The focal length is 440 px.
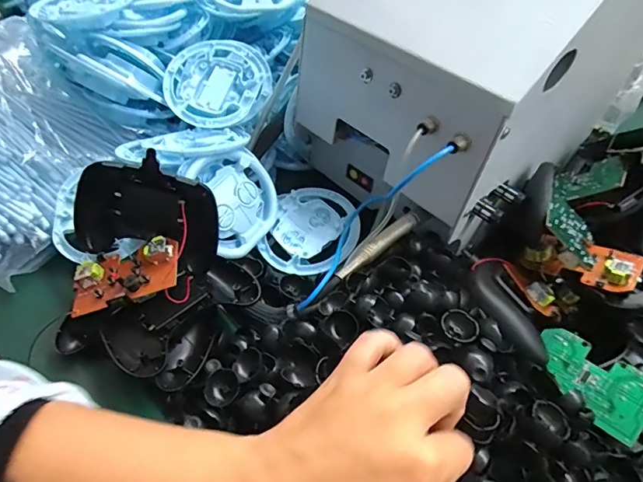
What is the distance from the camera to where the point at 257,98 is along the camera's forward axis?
0.482 m

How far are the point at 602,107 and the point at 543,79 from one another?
27.0 centimetres

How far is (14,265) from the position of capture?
0.390m

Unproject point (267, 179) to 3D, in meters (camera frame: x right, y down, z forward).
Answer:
(-0.057, -0.063, 0.457)

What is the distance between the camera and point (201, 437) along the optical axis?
0.209m

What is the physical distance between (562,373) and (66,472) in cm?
36.8

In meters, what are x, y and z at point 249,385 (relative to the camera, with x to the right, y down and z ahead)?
(-0.053, 0.105, 0.321)

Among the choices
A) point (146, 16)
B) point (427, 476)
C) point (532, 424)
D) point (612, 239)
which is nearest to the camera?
point (427, 476)

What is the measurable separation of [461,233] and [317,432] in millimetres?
271

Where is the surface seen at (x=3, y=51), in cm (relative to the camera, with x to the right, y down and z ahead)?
(-37.0, -22.0, 50.0)

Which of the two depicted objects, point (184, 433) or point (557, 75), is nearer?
point (184, 433)

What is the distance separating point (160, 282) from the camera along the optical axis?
350 millimetres

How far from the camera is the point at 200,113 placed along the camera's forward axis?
47.2cm

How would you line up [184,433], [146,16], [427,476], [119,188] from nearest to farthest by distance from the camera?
[427,476], [184,433], [119,188], [146,16]

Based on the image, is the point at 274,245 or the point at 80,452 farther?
the point at 274,245

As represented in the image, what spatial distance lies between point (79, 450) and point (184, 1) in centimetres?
51.1

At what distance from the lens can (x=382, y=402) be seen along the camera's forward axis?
0.679 ft

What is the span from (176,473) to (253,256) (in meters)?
0.266

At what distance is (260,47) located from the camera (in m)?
0.590

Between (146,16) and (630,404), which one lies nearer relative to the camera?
(630,404)

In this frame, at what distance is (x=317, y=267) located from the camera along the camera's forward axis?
429 millimetres

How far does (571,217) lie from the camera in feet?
1.388

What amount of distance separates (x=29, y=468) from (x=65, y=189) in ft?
1.016
